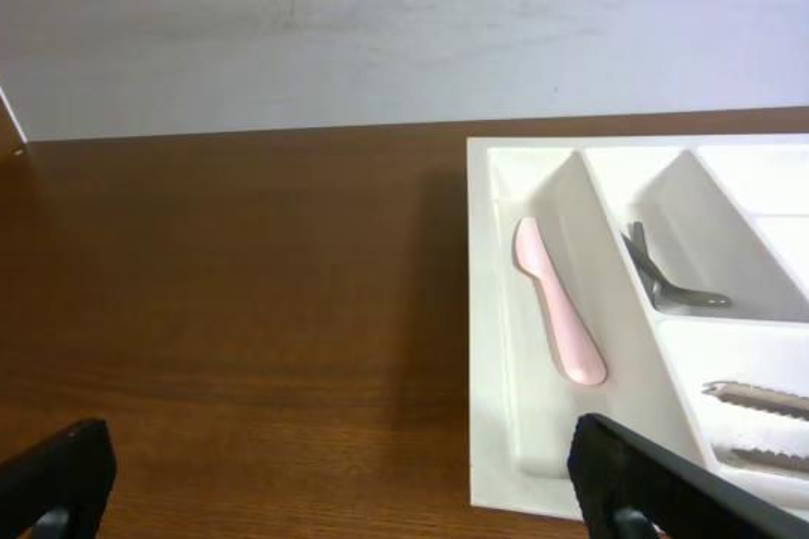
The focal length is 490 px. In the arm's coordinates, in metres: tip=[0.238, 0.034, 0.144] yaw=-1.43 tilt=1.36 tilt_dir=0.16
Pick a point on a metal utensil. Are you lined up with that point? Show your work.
Metal utensil: pixel (697, 298)
Spot straight below the gripper: below the image
Offset right in the image ≈ 0.220 m
Offset up in the image ≈ 0.184 m
Image right, in the arm's axes = (cos(yaw), sin(yaw)) = (cos(-1.43), sin(-1.43)) = (0.140, -0.990)
Image up, in the arm's axes = (-sin(yaw), cos(yaw)) = (0.990, 0.140)
Move = offset right × image right + offset up × image up = 0.220 × (0.140, -0.990) + 0.184 × (0.990, 0.140) = (0.213, -0.192) m
Target = tip + move = (0.238, 0.034) + (0.213, -0.192) = (0.451, -0.158) m
Distance to move = √(0.213² + (-0.192)²) = 0.287 m
Lined up (within 0.02 m)? 0.287 ≥ 0.02, so no
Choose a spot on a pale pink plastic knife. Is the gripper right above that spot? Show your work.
Pale pink plastic knife: pixel (580, 358)
Spot straight below the gripper: below the image
Offset right in the image ≈ 0.132 m
Offset up in the image ≈ 0.146 m
Image right, in the arm's axes = (cos(yaw), sin(yaw)) = (cos(-1.43), sin(-1.43)) = (0.140, -0.990)
Image up, in the arm's axes = (-sin(yaw), cos(yaw)) = (0.990, 0.140)
Move = offset right × image right + offset up × image up = 0.132 × (0.140, -0.990) + 0.146 × (0.990, 0.140) = (0.163, -0.110) m
Target = tip + move = (0.238, 0.034) + (0.163, -0.110) = (0.401, -0.076) m
Distance to move = √(0.163² + (-0.110)²) = 0.197 m
Lined up (within 0.02 m)? 0.197 ≥ 0.02, so no
